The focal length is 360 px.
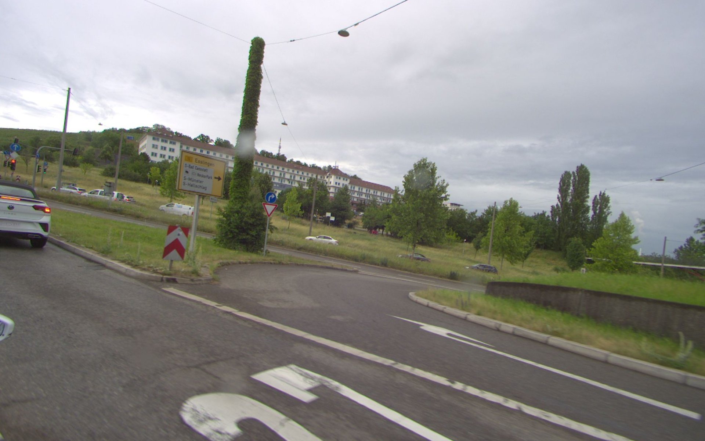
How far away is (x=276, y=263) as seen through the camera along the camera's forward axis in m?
19.1

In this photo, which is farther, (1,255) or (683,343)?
(1,255)

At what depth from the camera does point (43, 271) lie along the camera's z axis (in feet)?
22.1

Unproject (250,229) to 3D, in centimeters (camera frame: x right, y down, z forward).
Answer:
(-575, -3, 2002)

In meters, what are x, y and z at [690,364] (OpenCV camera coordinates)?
(5.49, 2.11, 5.91)

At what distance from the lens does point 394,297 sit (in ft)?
41.1

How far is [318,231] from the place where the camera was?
67.5 meters

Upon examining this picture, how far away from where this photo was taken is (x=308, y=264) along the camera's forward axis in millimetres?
21717

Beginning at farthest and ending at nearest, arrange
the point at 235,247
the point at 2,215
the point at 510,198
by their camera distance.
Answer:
the point at 510,198, the point at 235,247, the point at 2,215

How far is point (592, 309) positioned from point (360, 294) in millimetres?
6009

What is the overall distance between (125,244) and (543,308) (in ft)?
41.8

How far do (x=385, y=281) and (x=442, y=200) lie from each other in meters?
17.8

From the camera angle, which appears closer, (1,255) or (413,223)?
(1,255)

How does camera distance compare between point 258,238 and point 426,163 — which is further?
point 426,163

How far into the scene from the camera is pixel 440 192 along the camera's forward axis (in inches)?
1401

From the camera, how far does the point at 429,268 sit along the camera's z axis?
3347 cm

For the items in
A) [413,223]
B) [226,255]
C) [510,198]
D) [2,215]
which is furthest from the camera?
[510,198]

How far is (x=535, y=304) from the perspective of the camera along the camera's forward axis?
33.0 feet

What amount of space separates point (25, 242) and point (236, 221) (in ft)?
33.3

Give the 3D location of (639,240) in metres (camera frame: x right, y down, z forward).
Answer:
(47.04, 1.55, 59.84)

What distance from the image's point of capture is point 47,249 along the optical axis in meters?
9.24

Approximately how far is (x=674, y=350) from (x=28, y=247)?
14.6 metres

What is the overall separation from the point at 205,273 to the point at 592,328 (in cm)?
884
